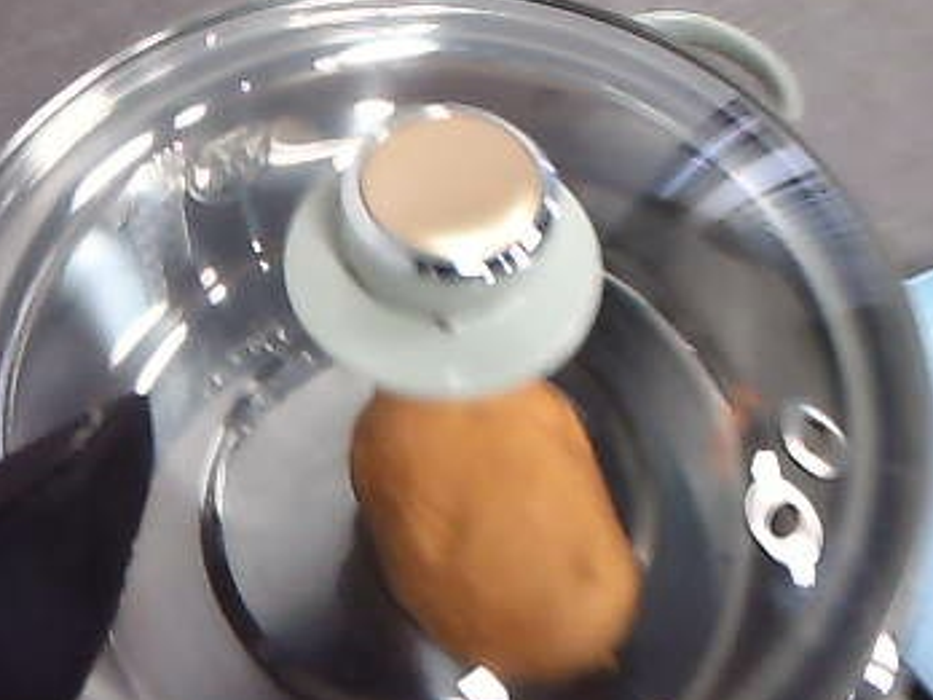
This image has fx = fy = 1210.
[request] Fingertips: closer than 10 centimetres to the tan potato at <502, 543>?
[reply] no
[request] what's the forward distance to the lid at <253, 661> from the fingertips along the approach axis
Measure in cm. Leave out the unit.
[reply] 16.4
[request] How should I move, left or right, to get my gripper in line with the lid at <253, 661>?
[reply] left
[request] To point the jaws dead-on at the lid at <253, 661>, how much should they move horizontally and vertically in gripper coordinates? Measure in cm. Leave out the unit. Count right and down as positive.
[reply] (-8.9, 17.9)
